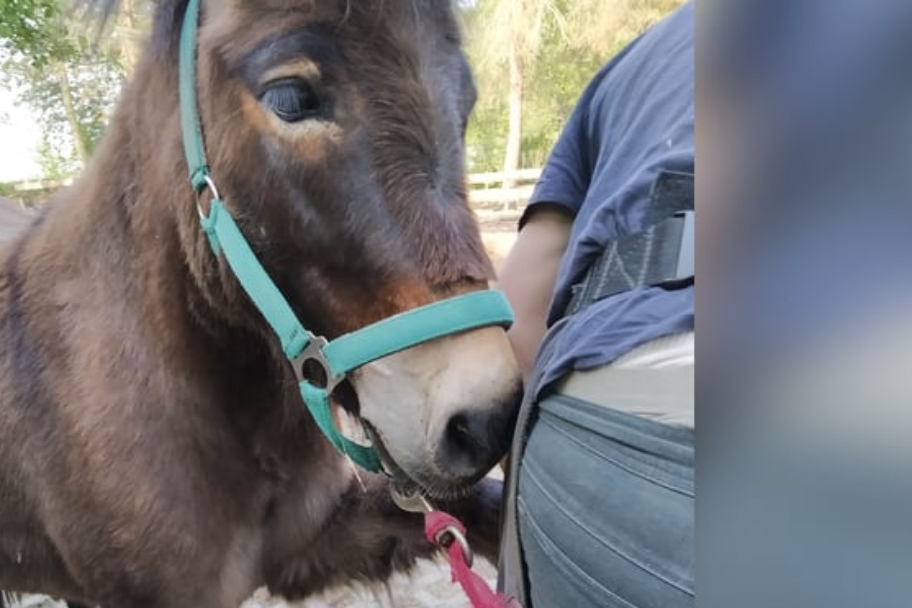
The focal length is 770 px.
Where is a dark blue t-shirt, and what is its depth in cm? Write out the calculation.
Position in the image: (621, 190)
Edges: (588, 367), (657, 23)
Size in pixels = √((657 − 588)² + (367 − 23)²) = 351 px
Actual size ≈ 41.9 cm
Distance = focal length × actual size / size in pixels = 770 × 41.9 / 351 = 91.9 cm
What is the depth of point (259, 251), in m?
1.177
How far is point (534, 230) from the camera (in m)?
1.220
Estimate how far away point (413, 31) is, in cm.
111.9
